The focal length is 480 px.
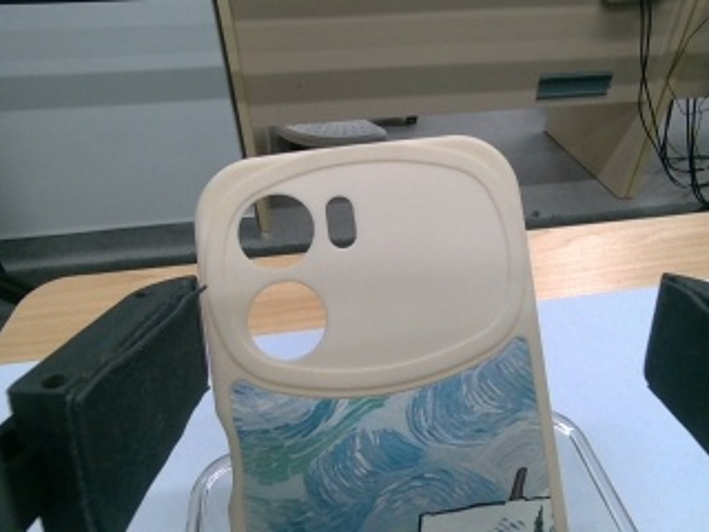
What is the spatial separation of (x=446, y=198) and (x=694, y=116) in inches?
68.33

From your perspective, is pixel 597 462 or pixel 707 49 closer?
pixel 597 462

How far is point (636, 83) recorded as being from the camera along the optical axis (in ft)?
4.31

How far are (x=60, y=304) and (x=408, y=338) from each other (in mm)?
280

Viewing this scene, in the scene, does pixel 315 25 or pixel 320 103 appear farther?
pixel 320 103

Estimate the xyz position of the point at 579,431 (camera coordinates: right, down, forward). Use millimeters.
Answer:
(98, 72, 205)

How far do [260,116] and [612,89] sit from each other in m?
0.98

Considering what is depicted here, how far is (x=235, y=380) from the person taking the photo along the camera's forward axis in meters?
0.11

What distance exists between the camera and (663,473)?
0.19 meters

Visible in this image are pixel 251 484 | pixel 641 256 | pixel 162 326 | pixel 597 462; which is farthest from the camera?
pixel 641 256

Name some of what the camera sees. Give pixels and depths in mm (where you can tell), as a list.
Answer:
- clear stand (588, 466)
- phone case (379, 333): 114 mm

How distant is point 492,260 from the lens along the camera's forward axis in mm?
117

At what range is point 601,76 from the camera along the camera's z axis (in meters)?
1.29

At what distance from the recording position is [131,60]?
1.10 m

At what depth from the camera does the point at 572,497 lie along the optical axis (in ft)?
0.60

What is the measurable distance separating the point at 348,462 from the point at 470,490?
30 millimetres

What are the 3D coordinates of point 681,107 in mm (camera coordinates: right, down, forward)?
(983, -477, 1394)

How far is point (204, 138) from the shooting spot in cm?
122.9
